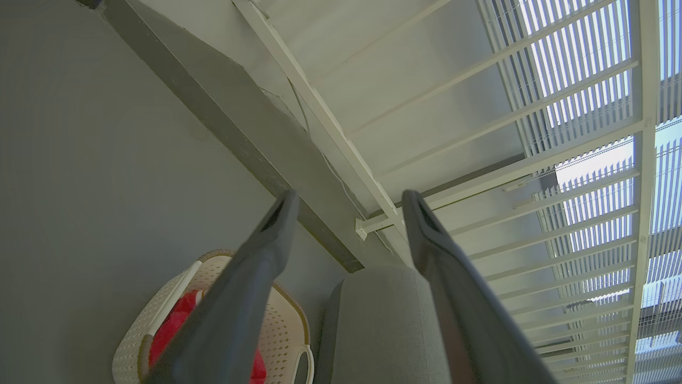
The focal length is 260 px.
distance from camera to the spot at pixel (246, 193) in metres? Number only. 0.731
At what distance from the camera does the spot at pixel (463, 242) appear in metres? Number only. 1.137
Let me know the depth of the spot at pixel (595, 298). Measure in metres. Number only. 1.161
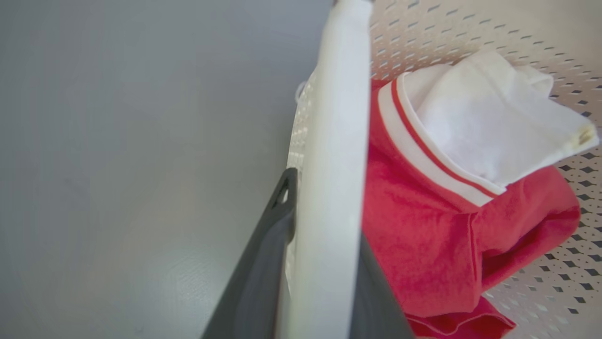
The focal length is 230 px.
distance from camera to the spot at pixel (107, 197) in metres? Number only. 0.282
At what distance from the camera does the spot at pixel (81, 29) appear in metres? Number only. 0.275
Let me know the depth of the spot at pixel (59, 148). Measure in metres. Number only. 0.267
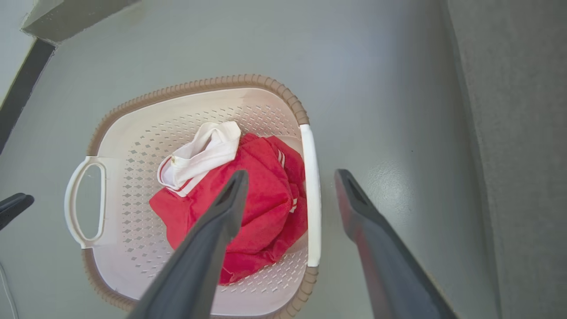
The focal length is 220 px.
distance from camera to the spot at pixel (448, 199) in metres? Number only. 0.256
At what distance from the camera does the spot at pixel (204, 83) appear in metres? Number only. 0.219
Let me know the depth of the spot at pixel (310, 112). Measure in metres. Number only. 0.326
